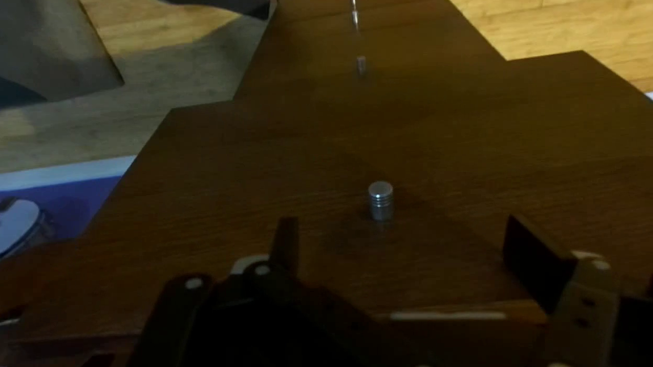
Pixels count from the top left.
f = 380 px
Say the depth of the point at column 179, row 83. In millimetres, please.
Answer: 1210mm
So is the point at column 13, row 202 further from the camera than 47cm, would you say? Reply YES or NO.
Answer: YES
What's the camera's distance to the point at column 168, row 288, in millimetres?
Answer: 106mm
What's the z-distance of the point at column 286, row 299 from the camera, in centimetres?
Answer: 9.6cm
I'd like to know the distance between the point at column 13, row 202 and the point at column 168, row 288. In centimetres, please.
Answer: 124.7cm
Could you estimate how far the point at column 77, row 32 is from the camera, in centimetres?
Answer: 107.5cm
